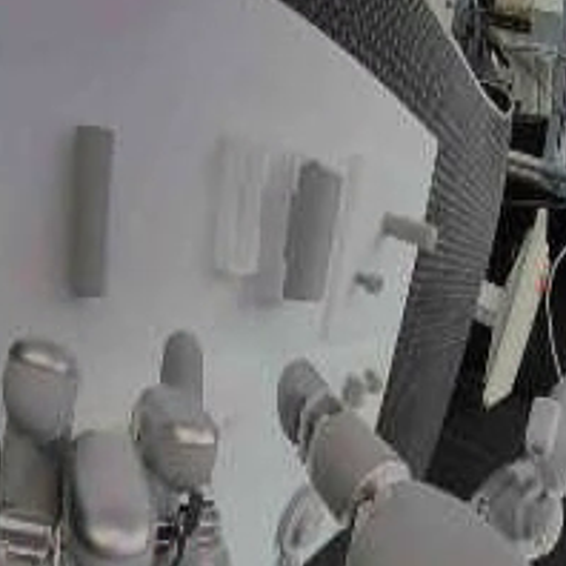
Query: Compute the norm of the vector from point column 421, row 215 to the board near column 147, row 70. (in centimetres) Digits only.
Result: 32.2
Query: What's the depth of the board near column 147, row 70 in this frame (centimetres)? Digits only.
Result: 15.9
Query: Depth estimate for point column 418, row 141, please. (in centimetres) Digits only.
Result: 36.9
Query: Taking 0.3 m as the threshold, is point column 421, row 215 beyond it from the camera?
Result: yes
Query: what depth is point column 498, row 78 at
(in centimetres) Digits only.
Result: 130.0
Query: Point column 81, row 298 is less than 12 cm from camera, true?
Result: no
